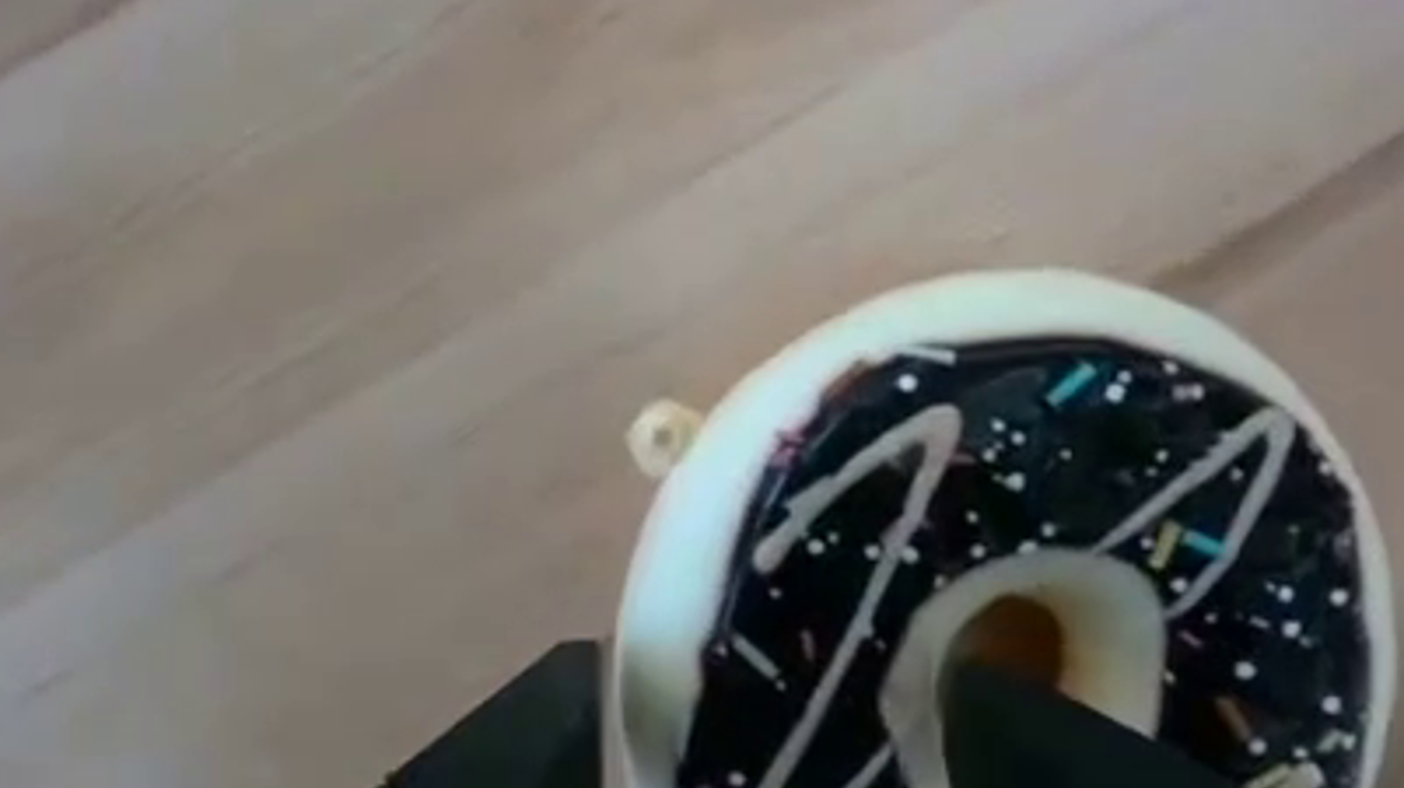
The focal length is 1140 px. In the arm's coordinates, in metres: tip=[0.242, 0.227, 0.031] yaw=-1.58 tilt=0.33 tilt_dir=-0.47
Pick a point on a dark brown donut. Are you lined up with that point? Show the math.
Dark brown donut: at (1066, 565)
Where the gripper would land: (794, 698)
Error right in the picture ≈ 0.023 m
Error up in the picture ≈ 0.013 m
Picture right, in the arm's axes = (cos(yaw), sin(yaw)) = (cos(-1.58), sin(-1.58)) = (-0.009, -1.000)
Picture up, in the arm's axes = (-sin(yaw), cos(yaw)) = (1.000, -0.009)
Move = error right × picture right + error up × picture up = 0.023 × (-0.009, -1.000) + 0.013 × (1.000, -0.009) = (0.013, -0.023) m
Target = tip + move = (0.242, 0.227) + (0.013, -0.023) = (0.255, 0.204) m
Distance to move = √(0.013² + (-0.023)²) = 0.026 m
Lined up (within 0.02 m)? 0.026 ≥ 0.02, so no
